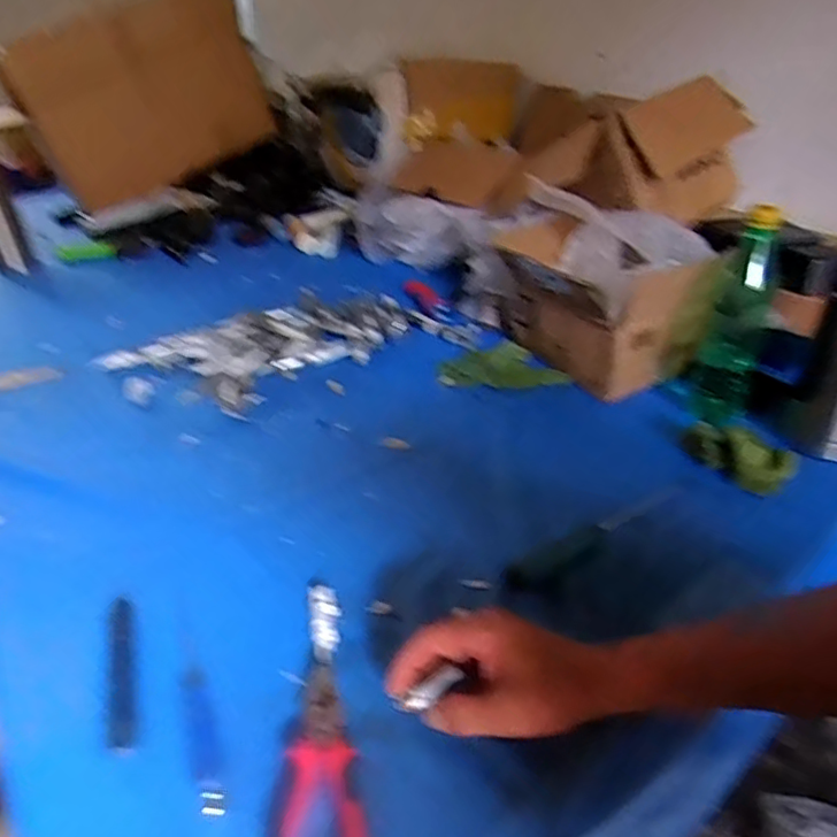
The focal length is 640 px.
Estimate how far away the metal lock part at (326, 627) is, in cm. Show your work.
Edges: (322, 583), (327, 662)
Physical size parallel to the image plane ≈ 6.5 cm
Size in the image = √((327 − 322)² + (662 − 583)²) = 79 px
Distance from the camera = focal length × physical size / size in the image = 640 × 6.5 / 79 = 52.7 cm
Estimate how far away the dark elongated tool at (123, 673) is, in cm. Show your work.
Edges: (121, 596), (121, 750)
Physical size parallel to the image plane ≈ 11.8 cm
Size in the image = 750 − 596 = 154 px
Distance from the camera = focal length × physical size / size in the image = 640 × 11.8 / 154 = 49.0 cm
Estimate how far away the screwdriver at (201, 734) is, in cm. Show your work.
Edges: (186, 632), (215, 817)
Physical size parallel to the image plane ≈ 13.5 cm
Size in the image = √((215 − 186)² + (817 − 632)²) = 187 px
Distance from the camera = focal length × physical size / size in the image = 640 × 13.5 / 187 = 46.2 cm
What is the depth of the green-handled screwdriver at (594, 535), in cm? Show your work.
Edges: (501, 581), (675, 494)
Physical size parallel to the image plane ≈ 17.5 cm
Size in the image = √((675 − 501)² + (581 − 494)²) = 195 px
Distance from the camera = focal length × physical size / size in the image = 640 × 17.5 / 195 = 57.4 cm
